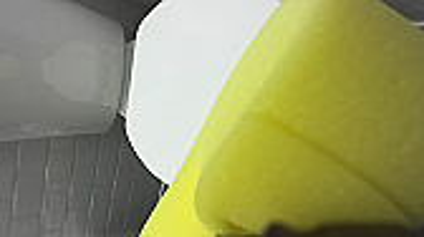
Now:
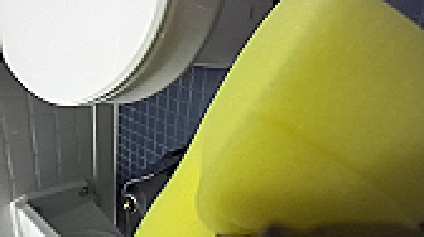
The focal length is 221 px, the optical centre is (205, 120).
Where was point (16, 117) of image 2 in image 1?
[106, 166]
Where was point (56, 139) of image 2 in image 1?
[130, 189]
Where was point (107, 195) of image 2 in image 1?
out of view
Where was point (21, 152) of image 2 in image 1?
[101, 197]
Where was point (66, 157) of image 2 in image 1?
[133, 206]
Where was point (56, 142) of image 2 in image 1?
[129, 191]
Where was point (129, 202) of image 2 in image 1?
out of view
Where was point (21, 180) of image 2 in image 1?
[94, 222]
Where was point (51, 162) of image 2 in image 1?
[121, 209]
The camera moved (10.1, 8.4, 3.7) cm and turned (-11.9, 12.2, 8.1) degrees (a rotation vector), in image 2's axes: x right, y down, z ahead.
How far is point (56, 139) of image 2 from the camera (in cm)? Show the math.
In image 1: (130, 189)
Lens distortion: small
Without the rotation = (130, 189) rotated by (11.9, -12.2, -8.1) degrees = (86, 159)
Shift in x = 86 - 56 = 30 px
Pixels from centre = 86 - 205 = -119 px
Depth = (focal length * move right - pixels from centre * move ahead) / shift = (221 * 10.1 - (-119) * 3.7) / 30 = (2232.1 - (-440.3)) / 30 = 2672.4 / 30 = 89.1 cm
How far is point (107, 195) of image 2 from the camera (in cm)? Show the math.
In image 1: out of view, so can't triangulate
Depth by eye ~ 117.7 cm
